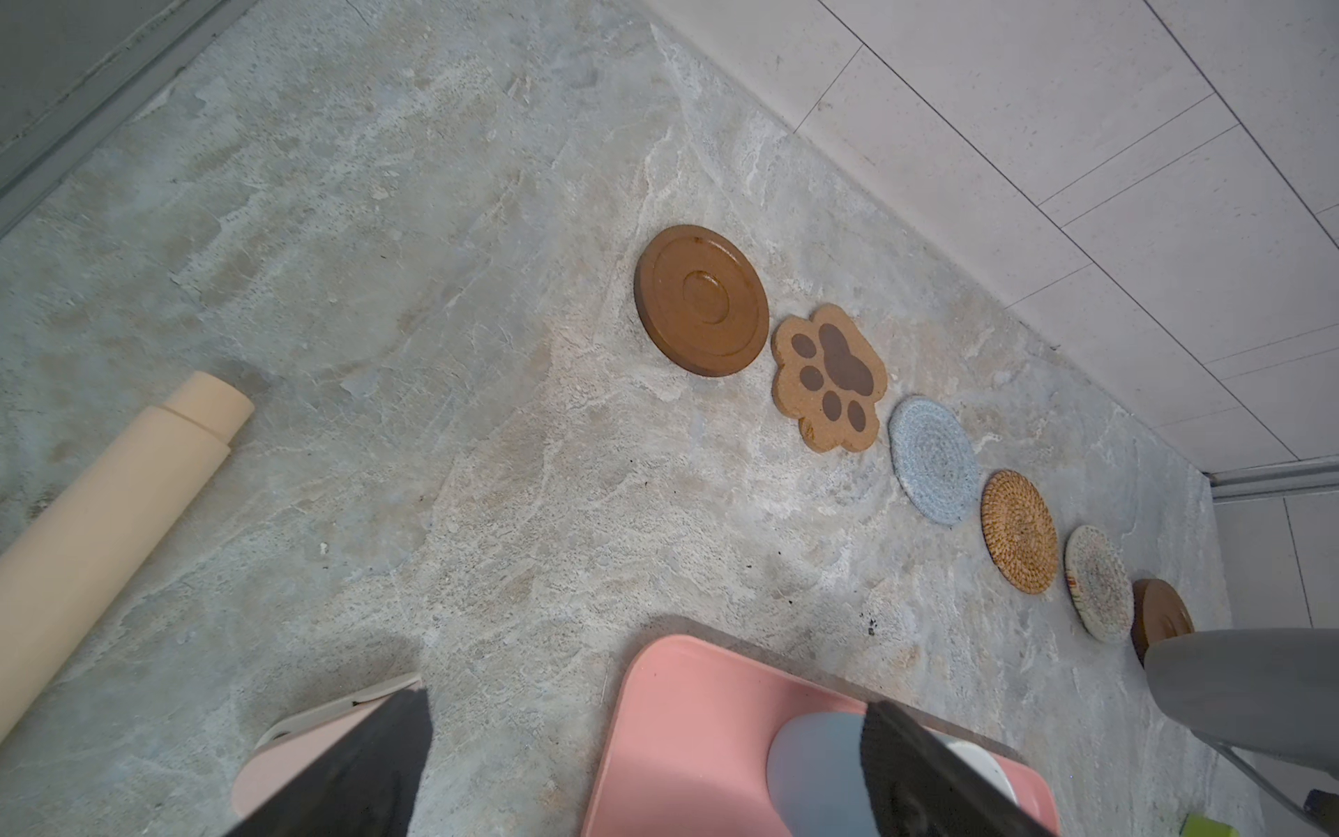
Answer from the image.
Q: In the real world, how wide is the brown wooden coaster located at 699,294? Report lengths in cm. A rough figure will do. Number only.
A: 11
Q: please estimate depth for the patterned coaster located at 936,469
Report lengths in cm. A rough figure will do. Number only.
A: 41
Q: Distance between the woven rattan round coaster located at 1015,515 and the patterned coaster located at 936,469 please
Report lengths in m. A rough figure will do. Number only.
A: 0.11
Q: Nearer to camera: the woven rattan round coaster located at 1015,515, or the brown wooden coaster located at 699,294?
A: brown wooden coaster
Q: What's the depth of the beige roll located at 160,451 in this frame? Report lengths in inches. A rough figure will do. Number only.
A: 7
